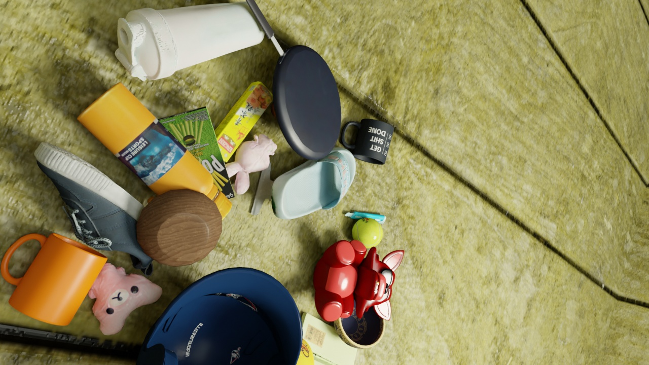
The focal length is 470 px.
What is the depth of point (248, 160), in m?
0.771
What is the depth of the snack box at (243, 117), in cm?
78.4
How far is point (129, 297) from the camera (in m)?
0.648
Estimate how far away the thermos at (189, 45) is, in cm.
68.8
